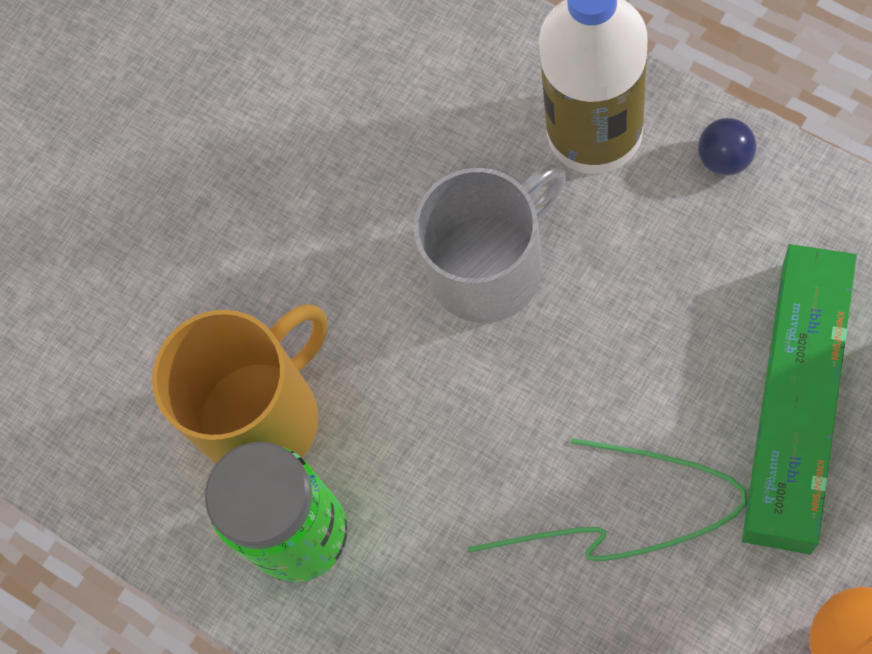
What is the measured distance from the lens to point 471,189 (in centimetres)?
101.2

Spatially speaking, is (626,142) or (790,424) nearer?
(790,424)

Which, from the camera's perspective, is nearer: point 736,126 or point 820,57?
point 736,126

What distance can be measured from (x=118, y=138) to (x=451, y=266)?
273 mm

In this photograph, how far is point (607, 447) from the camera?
0.998m

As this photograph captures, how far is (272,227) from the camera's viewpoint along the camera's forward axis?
42.45 inches

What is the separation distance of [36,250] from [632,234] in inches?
16.90

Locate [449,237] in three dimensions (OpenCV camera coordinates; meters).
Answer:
(0.009, -0.062, 1.057)

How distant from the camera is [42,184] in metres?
1.109

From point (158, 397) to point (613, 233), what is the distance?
1.104 feet

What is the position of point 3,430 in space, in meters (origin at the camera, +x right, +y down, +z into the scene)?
(-0.302, 0.072, 1.052)

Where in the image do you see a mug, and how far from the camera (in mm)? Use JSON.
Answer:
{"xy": [238, 381], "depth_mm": 1040}

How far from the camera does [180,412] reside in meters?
0.978

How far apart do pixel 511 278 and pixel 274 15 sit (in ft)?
1.015

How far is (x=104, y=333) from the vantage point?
106.7 centimetres

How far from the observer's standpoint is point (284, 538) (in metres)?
0.880

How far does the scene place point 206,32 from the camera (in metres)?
1.135

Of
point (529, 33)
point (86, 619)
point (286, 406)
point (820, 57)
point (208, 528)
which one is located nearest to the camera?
point (286, 406)
